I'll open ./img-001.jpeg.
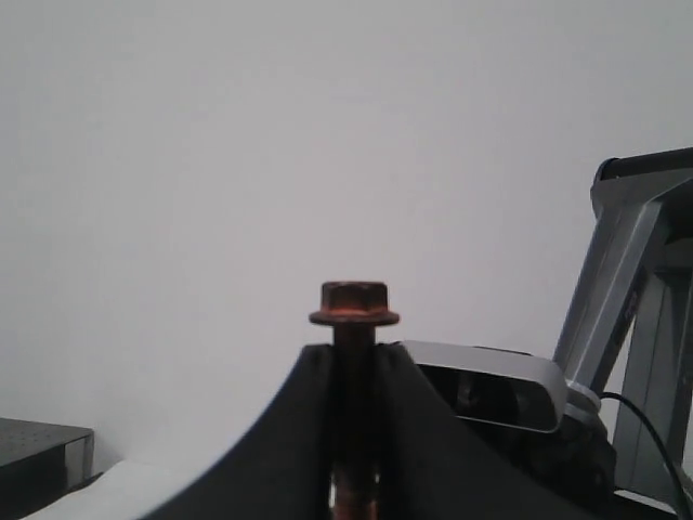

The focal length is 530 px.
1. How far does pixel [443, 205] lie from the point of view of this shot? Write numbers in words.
seven hundred sixty-nine millimetres
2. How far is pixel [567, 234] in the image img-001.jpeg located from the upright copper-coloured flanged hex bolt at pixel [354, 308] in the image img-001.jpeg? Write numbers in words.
six hundred ninety-one millimetres
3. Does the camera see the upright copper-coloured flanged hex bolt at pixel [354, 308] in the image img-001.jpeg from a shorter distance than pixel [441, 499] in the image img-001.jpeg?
no
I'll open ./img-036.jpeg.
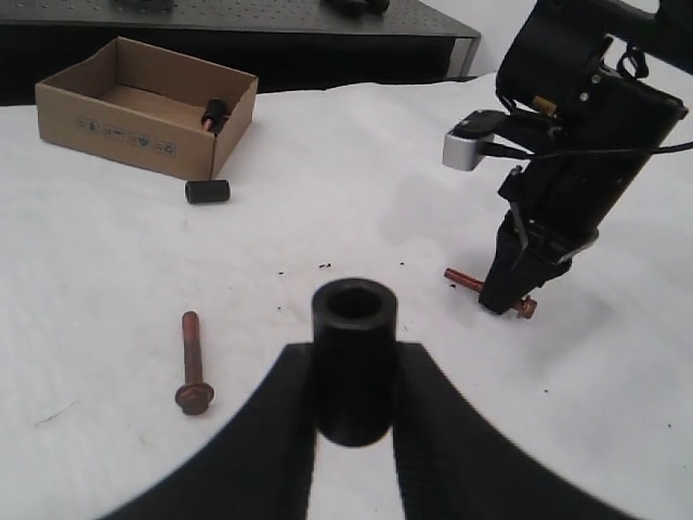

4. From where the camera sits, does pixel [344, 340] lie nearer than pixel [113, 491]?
yes
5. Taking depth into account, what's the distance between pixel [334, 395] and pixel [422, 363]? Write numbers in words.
twenty millimetres
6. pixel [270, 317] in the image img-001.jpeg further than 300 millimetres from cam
yes
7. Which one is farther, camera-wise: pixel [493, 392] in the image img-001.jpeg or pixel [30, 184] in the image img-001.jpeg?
pixel [30, 184] in the image img-001.jpeg
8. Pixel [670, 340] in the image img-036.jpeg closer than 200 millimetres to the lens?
no
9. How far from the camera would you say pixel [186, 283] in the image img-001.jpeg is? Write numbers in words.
eight hundred thirty-two millimetres
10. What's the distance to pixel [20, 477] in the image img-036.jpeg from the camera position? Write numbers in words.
two hundred forty millimetres
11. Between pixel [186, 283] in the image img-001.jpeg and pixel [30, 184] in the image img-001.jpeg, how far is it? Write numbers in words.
three hundred twenty-one millimetres
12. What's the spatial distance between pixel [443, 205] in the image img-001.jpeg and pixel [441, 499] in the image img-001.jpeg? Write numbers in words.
seven hundred twenty-one millimetres
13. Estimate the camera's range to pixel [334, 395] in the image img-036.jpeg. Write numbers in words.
one hundred eight millimetres
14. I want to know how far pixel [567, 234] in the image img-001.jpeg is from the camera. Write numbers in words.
seven hundred thirty-two millimetres
